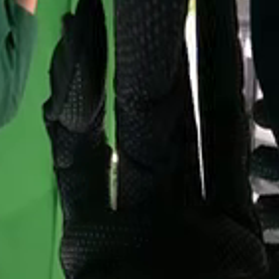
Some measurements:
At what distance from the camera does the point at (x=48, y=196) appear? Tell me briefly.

Roughly 1.47m from the viewpoint.

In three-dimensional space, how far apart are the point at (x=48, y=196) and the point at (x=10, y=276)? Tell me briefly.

The distance is about 0.31m.

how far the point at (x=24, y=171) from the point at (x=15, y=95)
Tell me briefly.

0.55m

